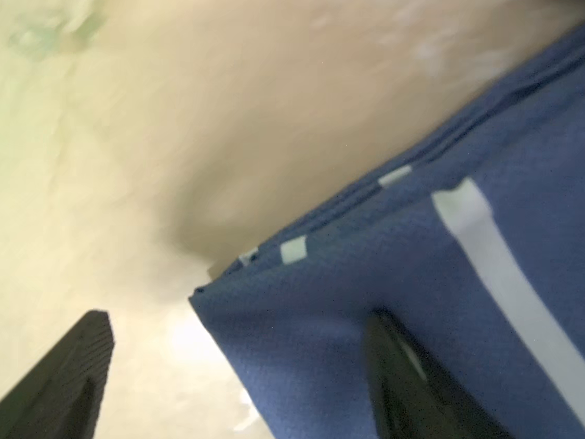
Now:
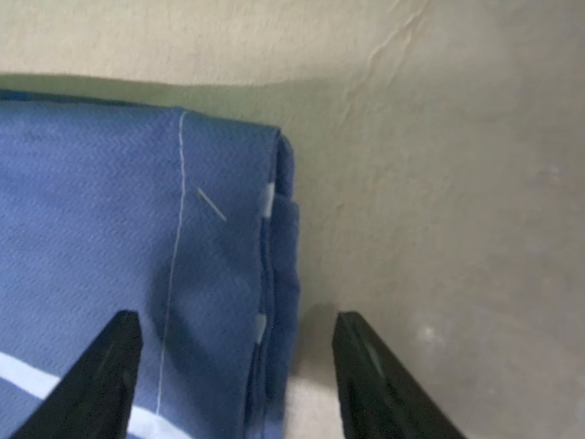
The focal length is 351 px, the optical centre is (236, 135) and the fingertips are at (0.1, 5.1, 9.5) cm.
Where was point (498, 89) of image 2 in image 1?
[119, 179]
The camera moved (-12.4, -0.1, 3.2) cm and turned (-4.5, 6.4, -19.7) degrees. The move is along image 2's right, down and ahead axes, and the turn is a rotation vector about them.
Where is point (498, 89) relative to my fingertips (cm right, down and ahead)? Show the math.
Match in image 1: (119, 179)
Lens distortion: small
Without the rotation = (119, 179) rotated by (4.5, -6.4, 19.7) degrees = (71, 102)
Parallax in x = 71 − 498 = -427 px
Pixels from centre = 71 − 236 = -165 px
Depth = (focal length × move right − pixels from centre × move ahead) ÷ parallax = (351 × (-12.4) − (-165) × 3.2) ÷ (-427) = (-4352.4 − (-528)) ÷ (-427) = -3824.4 ÷ (-427) = 9.0 cm
Right of the camera = (x − centre x) × depth ÷ focal length = (498 − 236) × 9.0 ÷ 351 = 6.7 cm
Down from the camera = (y − centre y) × depth ÷ focal length = (89 − 135) × 9.0 ÷ 351 = -1.2 cm
From the fingertips = (right, down, depth) − fingertips = (6.7, -1.2, 9.0) − (0.1, 5.1, 9.5) = (6.6, -6.3, -0.5) cm
If I closed now, would that point be between the fingertips? no
